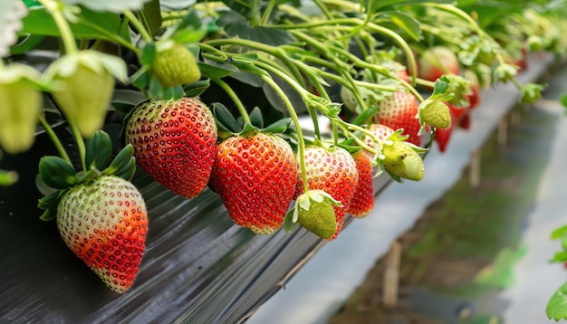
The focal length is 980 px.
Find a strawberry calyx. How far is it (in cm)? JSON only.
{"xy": [71, 178], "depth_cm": 44.9}
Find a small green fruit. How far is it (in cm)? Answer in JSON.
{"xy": [175, 65], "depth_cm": 34.8}
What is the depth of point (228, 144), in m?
0.49
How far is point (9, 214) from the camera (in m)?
0.51
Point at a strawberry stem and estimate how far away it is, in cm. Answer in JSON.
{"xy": [295, 123], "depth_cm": 45.9}
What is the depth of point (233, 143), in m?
0.49
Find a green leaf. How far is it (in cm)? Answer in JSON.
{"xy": [78, 28], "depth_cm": 38.9}
